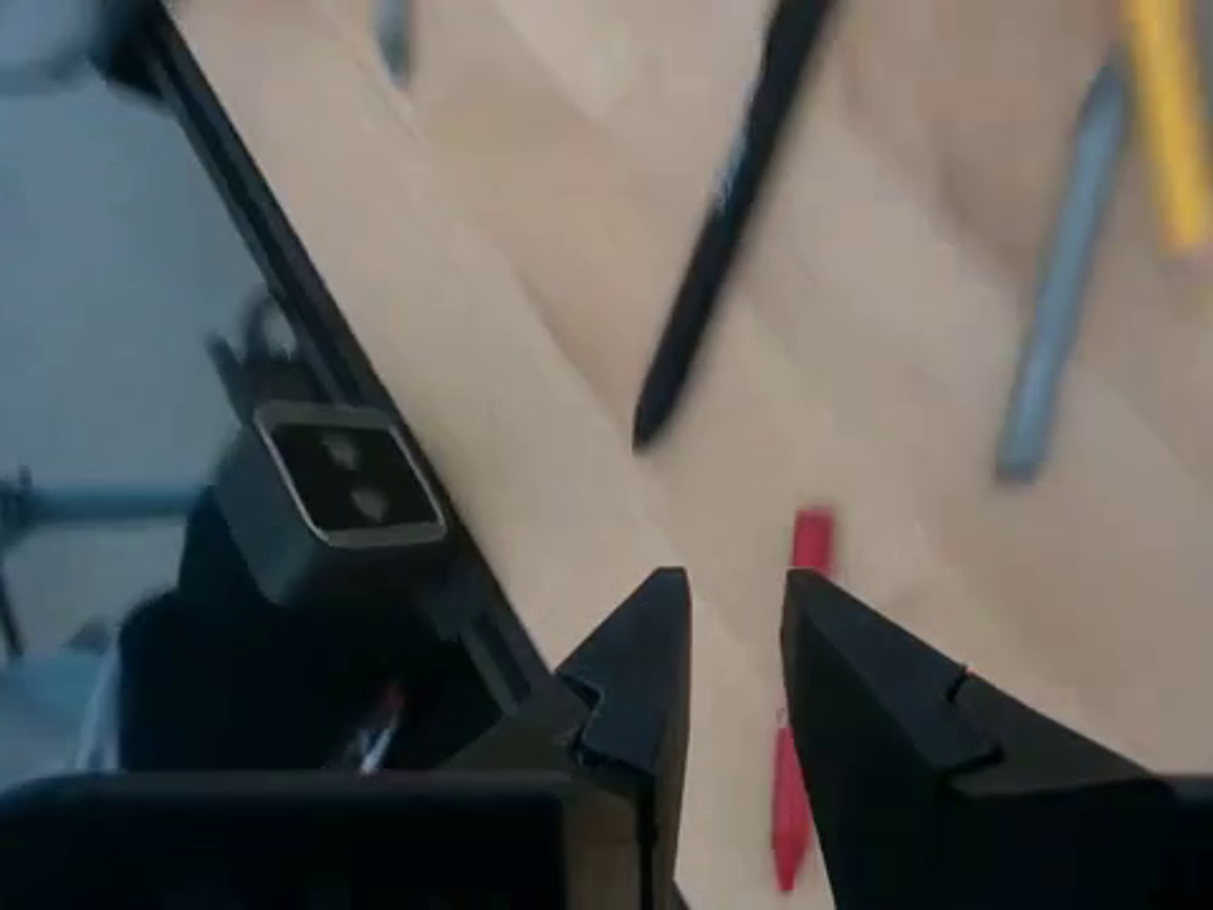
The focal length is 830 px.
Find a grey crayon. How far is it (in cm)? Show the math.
Position in the image: (1108, 104)
Edge pixels: (1012, 481), (1119, 64)
Size in pixels = sqrt((1119 - 1012)^2 + (481 - 64)^2) = 431 px
Actual size: about 8.6 cm
Depth = focal length * actual size / size in pixels = 830 * 8.6 / 431 = 16.6 cm
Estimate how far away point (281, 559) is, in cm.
19.8
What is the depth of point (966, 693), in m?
0.072
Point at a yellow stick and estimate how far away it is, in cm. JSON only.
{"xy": [1181, 175], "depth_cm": 15.6}
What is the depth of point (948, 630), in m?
0.175
